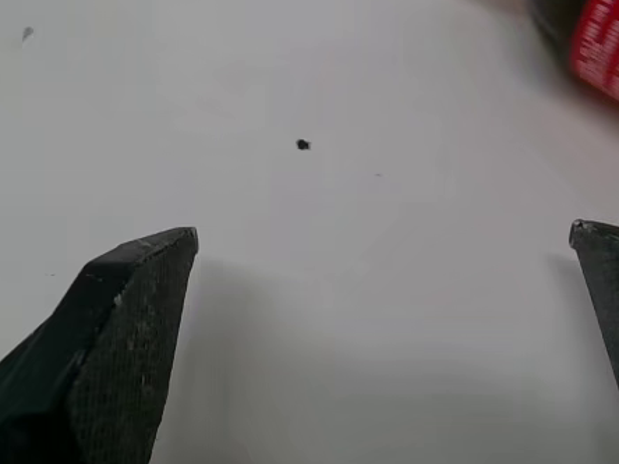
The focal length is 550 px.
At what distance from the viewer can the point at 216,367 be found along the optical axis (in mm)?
104

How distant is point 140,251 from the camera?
0.084 metres

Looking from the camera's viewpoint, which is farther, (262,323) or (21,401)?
(262,323)

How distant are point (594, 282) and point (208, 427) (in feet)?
0.231

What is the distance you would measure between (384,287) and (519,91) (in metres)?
0.072

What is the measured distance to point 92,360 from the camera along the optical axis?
2.52 inches

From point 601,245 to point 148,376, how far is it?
7.5 cm

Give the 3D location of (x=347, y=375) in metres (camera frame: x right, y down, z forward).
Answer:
(0.007, 0.026, 0.103)

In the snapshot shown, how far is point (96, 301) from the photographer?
7.0cm

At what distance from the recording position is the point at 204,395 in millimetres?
101

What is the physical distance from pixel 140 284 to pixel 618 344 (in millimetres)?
72

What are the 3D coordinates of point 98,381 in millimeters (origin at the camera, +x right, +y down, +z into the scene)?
(-24, 17, 65)

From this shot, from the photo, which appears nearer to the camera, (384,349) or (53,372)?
(53,372)

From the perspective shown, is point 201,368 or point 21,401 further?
point 201,368

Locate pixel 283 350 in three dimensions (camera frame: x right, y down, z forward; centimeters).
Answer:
(-0.5, 2.2, 10.6)

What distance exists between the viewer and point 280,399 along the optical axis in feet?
0.330

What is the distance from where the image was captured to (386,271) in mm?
114

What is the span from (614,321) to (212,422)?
6.8cm

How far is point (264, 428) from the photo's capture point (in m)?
0.097

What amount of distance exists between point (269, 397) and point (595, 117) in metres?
0.108

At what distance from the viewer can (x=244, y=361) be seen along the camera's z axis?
0.105 metres
